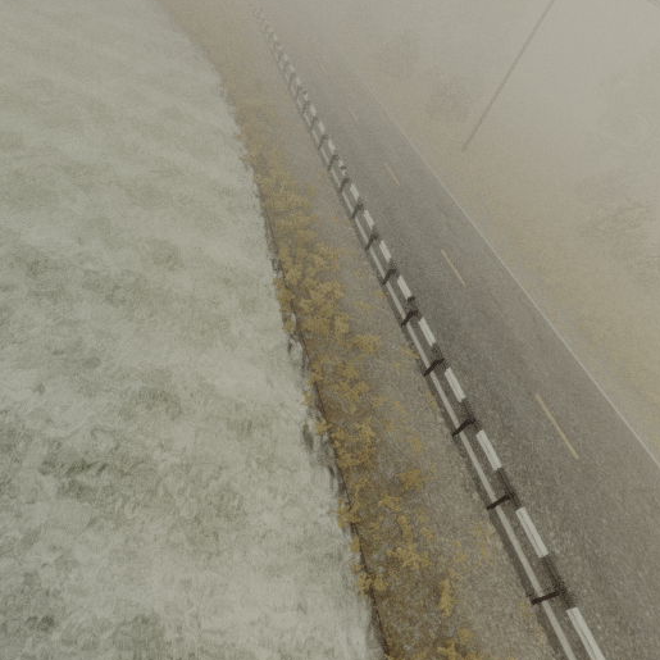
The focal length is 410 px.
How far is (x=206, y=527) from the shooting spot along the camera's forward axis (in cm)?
908

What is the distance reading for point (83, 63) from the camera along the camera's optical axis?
20.4m

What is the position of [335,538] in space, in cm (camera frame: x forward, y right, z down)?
(949, 16, 458)

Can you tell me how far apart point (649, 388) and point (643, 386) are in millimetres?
799

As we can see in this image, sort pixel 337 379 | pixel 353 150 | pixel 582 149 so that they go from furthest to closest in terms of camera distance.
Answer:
pixel 582 149 → pixel 353 150 → pixel 337 379

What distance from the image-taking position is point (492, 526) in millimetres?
10276

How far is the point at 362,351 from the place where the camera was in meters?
12.7

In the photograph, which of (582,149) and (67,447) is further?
(582,149)

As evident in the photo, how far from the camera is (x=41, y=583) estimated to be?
7.81 metres

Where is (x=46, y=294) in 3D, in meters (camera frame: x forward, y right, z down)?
(11.44, -7.47, -1.01)

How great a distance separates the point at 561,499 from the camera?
11109 millimetres

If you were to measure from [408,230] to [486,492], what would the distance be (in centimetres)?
1137

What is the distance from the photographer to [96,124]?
56.7 ft

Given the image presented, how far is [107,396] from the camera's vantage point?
10.2 m

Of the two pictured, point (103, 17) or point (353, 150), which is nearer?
point (353, 150)

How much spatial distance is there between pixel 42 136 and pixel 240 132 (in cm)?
814

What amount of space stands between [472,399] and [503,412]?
104cm

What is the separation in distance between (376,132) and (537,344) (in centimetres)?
1671

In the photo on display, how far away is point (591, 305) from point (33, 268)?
2197cm

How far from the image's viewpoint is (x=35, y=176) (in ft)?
46.6

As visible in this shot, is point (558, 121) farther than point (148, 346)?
Yes

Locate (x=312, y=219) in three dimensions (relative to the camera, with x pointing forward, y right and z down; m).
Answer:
(16.46, -0.68, -4.52)

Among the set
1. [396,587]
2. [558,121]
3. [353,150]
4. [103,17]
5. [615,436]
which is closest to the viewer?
[396,587]
